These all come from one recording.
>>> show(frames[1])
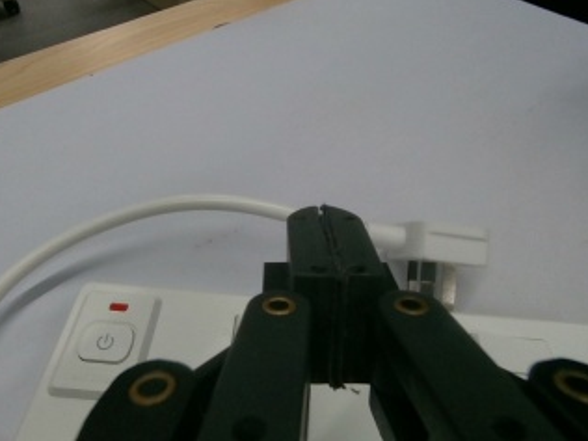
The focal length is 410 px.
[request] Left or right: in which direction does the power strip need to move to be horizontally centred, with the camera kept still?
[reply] Right.
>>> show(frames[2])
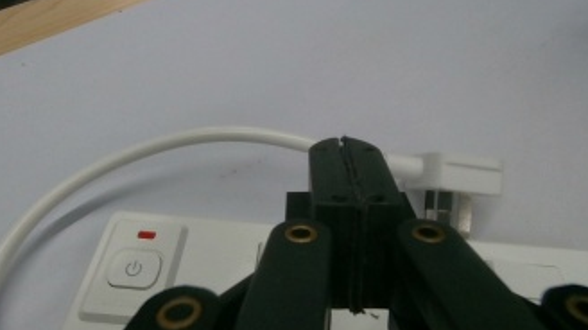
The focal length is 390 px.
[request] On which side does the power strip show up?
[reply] Left.
